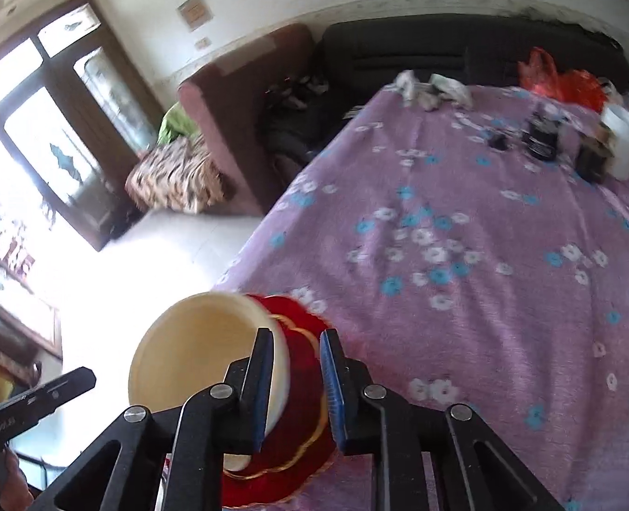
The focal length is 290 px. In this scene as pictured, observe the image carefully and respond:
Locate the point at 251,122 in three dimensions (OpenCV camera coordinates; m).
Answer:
(-0.303, -0.670, 1.295)

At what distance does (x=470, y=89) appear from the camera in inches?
20.23

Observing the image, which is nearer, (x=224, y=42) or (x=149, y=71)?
(x=224, y=42)

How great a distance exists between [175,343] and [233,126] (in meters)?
1.237

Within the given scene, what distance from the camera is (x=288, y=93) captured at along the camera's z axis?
4.079ft

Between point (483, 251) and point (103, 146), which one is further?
point (103, 146)

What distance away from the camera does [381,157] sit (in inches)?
17.18

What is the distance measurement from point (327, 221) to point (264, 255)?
0.094 m

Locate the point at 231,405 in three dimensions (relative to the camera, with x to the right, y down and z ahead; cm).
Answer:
(-2.4, 4.5, 7.4)

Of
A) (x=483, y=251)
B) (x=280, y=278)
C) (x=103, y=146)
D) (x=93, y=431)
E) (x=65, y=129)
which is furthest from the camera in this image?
(x=103, y=146)

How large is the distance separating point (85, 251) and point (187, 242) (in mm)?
1749

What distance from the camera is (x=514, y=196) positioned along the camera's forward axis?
307 millimetres

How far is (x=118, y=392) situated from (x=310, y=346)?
1598 mm

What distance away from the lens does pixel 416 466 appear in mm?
50

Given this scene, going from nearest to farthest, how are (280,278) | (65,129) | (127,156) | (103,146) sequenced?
1. (280,278)
2. (65,129)
3. (103,146)
4. (127,156)

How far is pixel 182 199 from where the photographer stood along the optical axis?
72.60 inches

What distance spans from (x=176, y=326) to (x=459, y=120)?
1.846 ft

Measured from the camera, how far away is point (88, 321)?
167.6cm

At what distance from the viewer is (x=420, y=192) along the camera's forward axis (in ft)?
1.187

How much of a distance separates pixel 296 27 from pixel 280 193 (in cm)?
112.4

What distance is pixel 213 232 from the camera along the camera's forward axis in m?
1.786

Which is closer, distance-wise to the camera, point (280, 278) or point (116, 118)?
point (280, 278)

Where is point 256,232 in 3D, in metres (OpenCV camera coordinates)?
(-0.085, -0.033, 0.411)
